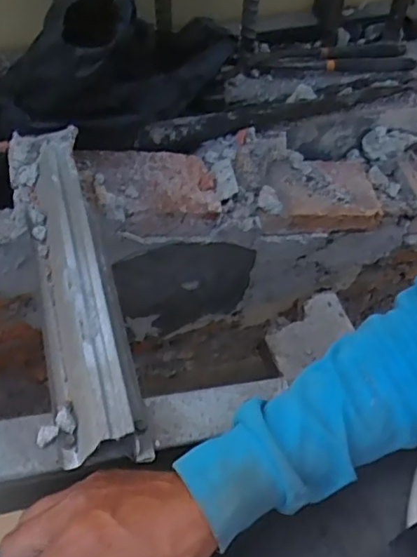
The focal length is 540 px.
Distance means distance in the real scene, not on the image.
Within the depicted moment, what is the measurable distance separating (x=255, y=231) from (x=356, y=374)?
10.91 inches

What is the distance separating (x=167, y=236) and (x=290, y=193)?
0.553ft

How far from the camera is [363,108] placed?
0.694 m

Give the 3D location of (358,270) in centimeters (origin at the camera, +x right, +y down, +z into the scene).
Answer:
(22.6, -1.2, 80.7)

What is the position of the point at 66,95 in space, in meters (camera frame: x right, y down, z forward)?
(-0.133, -0.171, 0.502)

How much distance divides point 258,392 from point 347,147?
0.429 m

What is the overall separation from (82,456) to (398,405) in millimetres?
217

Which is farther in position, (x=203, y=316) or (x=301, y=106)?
(x=203, y=316)

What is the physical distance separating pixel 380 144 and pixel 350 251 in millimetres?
152

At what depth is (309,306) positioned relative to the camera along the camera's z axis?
72.4cm

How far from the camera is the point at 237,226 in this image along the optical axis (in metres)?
0.601

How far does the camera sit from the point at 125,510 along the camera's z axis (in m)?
0.322

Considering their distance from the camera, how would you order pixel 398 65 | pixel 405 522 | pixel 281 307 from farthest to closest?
pixel 281 307
pixel 398 65
pixel 405 522

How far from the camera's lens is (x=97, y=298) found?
0.404 metres

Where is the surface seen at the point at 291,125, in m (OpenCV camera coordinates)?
(0.106, -0.196, 0.683)

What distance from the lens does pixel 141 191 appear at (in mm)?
560

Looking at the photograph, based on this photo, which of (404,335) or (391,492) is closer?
(404,335)

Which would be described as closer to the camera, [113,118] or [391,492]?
[391,492]

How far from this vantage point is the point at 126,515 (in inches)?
12.60

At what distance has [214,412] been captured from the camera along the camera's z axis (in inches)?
16.62

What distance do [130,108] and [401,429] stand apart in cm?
38.3

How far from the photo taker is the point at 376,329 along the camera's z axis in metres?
0.398

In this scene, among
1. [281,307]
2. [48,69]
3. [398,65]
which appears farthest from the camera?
[281,307]
